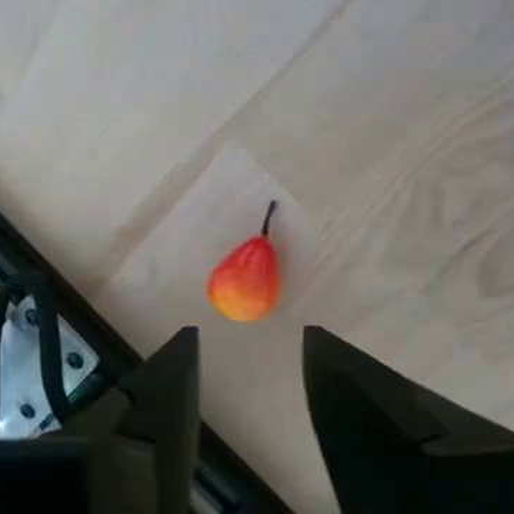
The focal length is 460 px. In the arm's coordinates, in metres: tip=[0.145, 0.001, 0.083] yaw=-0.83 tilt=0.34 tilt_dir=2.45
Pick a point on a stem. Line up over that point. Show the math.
Stem: at (273, 206)
Spot straight below the gripper: (304, 229)
Gap right in the picture ≈ -0.012 m
Gap up in the picture ≈ 0.009 m
Picture right, in the arm's axes = (cos(yaw), sin(yaw)) = (cos(-0.83), sin(-0.83)) = (0.675, -0.738)
Picture up, in the arm's axes = (-sin(yaw), cos(yaw)) = (0.738, 0.675)
Move = gap right * picture right + gap up * picture up = -0.012 * (0.675, -0.738) + 0.009 * (0.738, 0.675) = (-0.001, 0.015) m
Goal = tip + move = (0.145, 0.001) + (-0.001, 0.015) = (0.144, 0.016) m
Distance to move = sqrt((-0.001)^2 + 0.015^2) = 0.015 m
Already lined up (within 0.02 m)? 0.015 < 0.02, so yes
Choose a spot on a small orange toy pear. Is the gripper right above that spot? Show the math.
Small orange toy pear: at (244, 283)
Spot straight below the gripper: (304, 229)
Gap right in the picture ≈ -0.018 m
Gap up in the picture ≈ -0.019 m
Picture right, in the arm's axes = (cos(yaw), sin(yaw)) = (cos(-0.83), sin(-0.83)) = (0.675, -0.738)
Picture up, in the arm's axes = (-sin(yaw), cos(yaw)) = (0.738, 0.675)
Move = gap right * picture right + gap up * picture up = -0.018 * (0.675, -0.738) + (-0.019) * (0.738, 0.675) = (-0.026, 0.000) m
Goal = tip + move = (0.145, 0.001) + (-0.026, 0.000) = (0.119, 0.001) m
Distance to move = sqrt((-0.026)^2 + 0.000^2) = 0.026 m
Lined up (within 0.02 m)? 0.026 >= 0.02, so no
